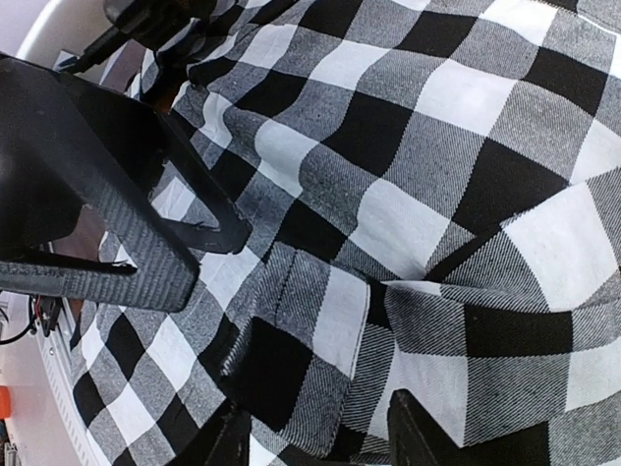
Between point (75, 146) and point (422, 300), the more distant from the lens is point (422, 300).
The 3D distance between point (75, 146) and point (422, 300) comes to 126 millimetres.
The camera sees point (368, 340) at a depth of 118 millimetres.
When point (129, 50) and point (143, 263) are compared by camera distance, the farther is point (129, 50).
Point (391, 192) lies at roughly 146 millimetres from the camera.
